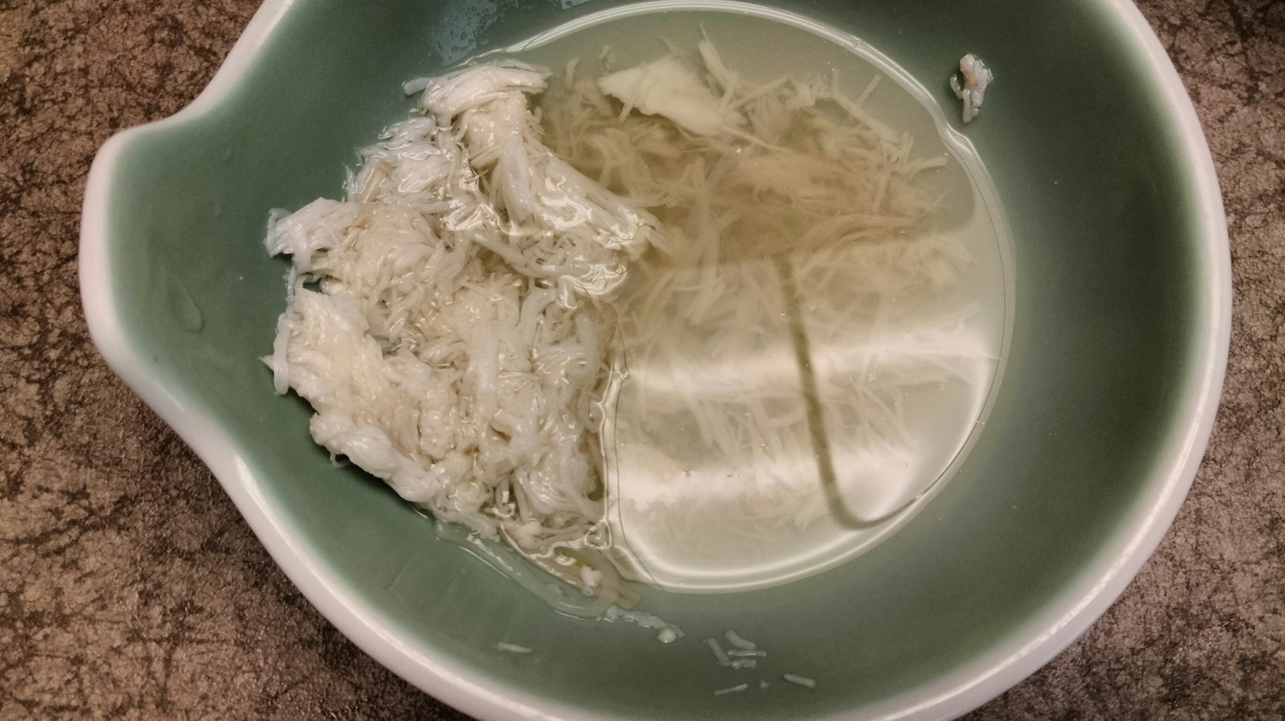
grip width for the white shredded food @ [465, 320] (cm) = 4.4
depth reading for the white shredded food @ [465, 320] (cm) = 9.7
